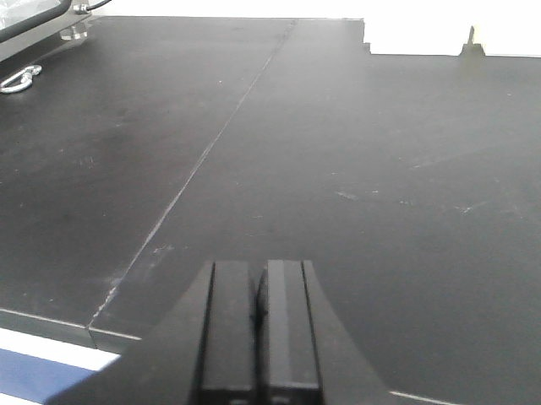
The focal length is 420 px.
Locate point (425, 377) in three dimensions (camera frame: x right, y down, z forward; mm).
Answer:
(87, 102, 222)

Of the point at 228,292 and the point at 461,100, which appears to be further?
the point at 461,100

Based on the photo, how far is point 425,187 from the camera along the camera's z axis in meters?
0.362

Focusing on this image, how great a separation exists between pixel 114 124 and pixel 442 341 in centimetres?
41.6

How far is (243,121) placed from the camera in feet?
1.597

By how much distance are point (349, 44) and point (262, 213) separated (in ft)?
1.507

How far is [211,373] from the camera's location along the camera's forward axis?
0.074 meters

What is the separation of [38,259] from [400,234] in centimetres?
27.5

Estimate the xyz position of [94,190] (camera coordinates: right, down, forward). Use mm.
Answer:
(-156, 6, 393)

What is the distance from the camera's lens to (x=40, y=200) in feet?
1.261

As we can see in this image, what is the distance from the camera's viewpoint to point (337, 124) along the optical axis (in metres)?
0.467

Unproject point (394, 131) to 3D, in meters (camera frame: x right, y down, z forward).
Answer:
(0.142, -0.056, 0.446)

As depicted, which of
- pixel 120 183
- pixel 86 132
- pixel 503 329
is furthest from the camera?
pixel 86 132

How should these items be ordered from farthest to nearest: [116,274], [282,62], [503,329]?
[282,62] > [116,274] > [503,329]

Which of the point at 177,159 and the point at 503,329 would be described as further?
the point at 177,159

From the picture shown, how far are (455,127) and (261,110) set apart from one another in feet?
0.708

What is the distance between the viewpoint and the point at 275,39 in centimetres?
75.7

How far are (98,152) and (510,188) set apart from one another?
0.397 metres

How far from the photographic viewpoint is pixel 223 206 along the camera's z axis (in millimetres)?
360

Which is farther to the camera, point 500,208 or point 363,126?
point 363,126

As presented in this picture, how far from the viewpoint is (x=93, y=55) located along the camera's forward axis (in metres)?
0.734

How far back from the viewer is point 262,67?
63.5 centimetres

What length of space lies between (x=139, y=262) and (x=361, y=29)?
2.091 feet
